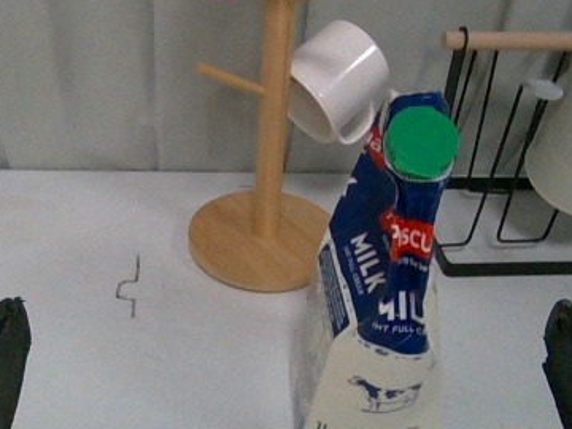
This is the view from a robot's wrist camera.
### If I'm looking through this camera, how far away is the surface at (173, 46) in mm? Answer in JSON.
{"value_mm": 509}

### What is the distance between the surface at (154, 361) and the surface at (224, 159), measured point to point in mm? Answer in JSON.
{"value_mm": 242}

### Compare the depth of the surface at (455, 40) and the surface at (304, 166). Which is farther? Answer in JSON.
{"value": "surface at (304, 166)"}

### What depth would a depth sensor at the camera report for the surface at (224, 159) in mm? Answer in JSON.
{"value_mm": 610}

